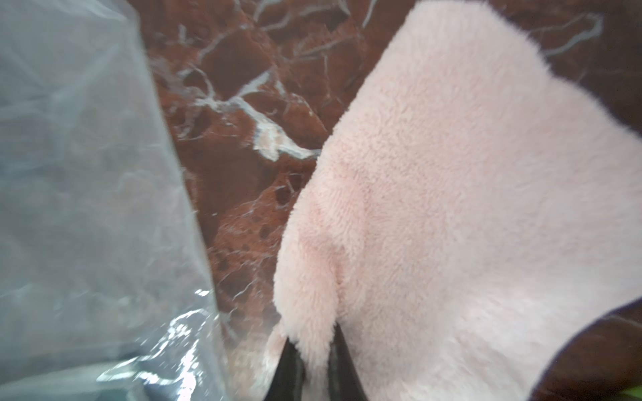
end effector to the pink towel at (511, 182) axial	2.0 in
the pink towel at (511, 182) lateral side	right
